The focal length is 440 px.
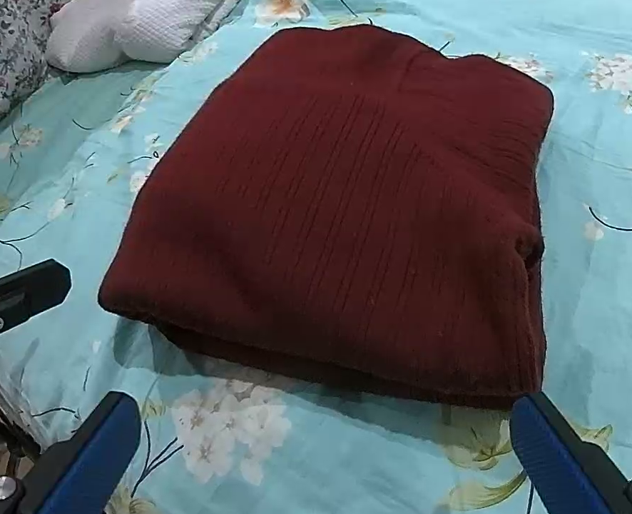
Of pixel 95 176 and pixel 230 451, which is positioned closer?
pixel 230 451

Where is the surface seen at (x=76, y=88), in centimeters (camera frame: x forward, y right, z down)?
(55.4, -35.9, -25.5)

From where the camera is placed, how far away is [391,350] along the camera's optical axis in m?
0.165

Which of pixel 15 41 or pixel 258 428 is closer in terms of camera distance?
pixel 258 428

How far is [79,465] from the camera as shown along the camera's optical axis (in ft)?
0.254

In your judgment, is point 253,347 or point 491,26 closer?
point 253,347

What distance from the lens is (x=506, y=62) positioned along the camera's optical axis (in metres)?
0.328

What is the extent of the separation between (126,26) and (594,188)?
1.865 feet

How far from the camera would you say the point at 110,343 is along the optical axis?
0.853ft

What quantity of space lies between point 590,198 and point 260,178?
201mm

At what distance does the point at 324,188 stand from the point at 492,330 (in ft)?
0.323

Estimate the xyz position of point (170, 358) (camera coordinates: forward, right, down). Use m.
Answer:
(0.240, -0.085, 0.058)

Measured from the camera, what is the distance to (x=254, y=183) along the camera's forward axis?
210 millimetres

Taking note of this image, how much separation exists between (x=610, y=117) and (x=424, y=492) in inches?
11.69

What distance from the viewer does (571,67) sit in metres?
0.311

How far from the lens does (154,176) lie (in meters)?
0.243

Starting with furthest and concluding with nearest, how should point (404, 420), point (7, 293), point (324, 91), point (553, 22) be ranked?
point (553, 22), point (324, 91), point (404, 420), point (7, 293)

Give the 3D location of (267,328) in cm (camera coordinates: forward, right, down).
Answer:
(19.2, -2.2, 3.1)

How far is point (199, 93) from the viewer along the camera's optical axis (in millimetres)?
432

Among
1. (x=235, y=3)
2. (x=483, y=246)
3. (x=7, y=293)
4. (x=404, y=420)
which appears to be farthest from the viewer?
(x=235, y=3)

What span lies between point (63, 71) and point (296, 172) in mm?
616

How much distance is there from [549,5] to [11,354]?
0.596m

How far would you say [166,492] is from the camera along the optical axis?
0.196 meters
